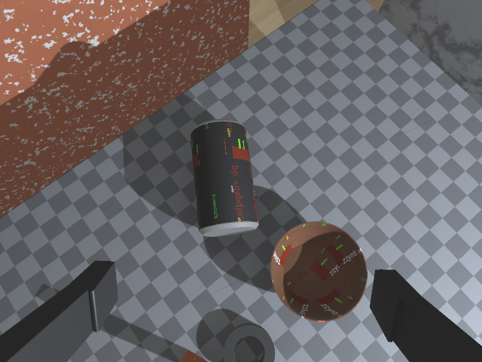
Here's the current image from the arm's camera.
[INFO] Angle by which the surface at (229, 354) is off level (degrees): 0
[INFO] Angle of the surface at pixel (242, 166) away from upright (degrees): 47
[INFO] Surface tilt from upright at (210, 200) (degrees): 62
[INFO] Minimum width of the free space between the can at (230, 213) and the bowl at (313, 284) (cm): 3
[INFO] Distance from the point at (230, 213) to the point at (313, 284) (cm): 13
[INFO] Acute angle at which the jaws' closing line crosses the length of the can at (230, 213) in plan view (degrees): 81
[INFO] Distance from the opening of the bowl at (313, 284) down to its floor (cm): 4
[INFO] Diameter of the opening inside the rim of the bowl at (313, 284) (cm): 10
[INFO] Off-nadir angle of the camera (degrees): 16
